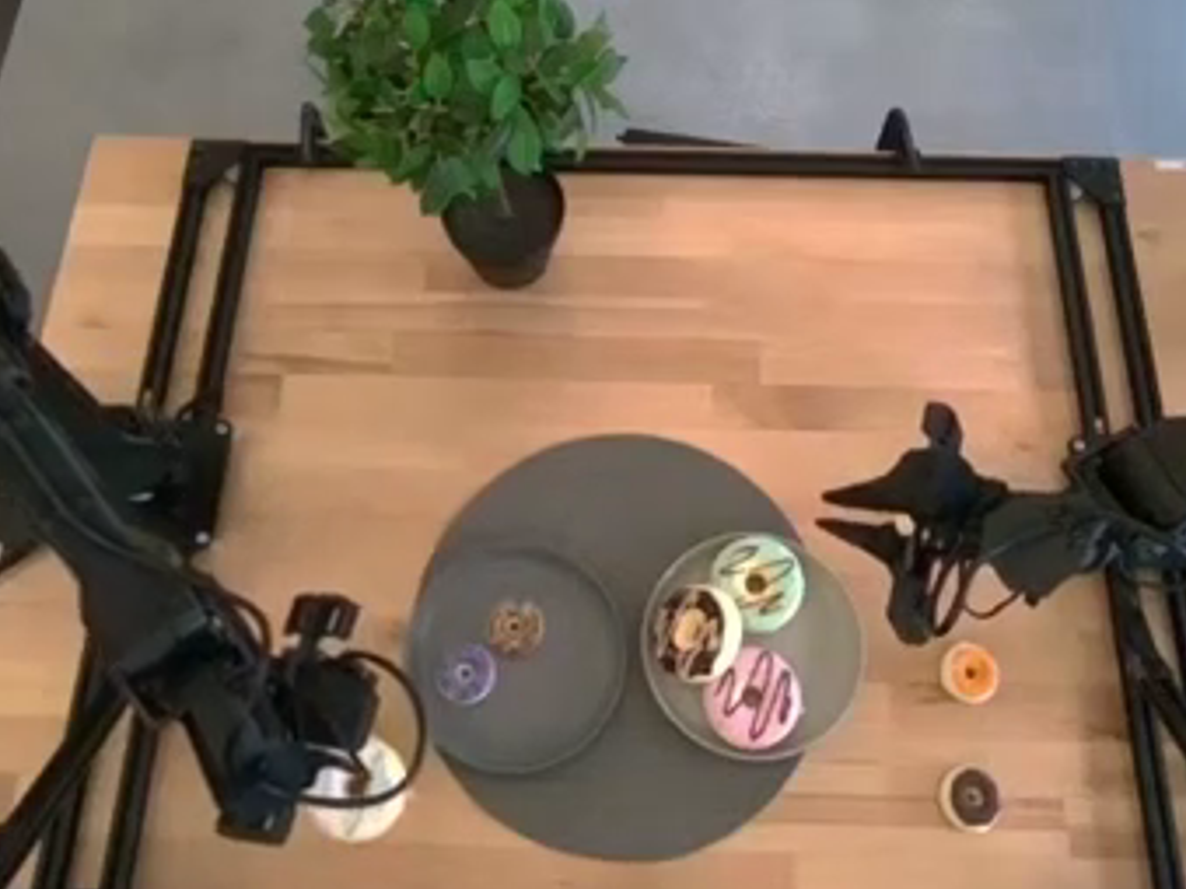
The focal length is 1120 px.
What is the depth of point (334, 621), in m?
0.860
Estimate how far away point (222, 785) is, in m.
0.688
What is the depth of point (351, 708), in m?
0.792
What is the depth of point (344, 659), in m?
0.830
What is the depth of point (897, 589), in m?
0.799
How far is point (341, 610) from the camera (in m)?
0.866
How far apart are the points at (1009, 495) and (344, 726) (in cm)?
50.5
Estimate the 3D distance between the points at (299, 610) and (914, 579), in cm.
47.2
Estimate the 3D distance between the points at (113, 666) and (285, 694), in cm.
14.4
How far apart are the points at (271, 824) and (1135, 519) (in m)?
0.637
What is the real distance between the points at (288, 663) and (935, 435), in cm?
51.0
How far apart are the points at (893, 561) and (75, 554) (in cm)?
55.7
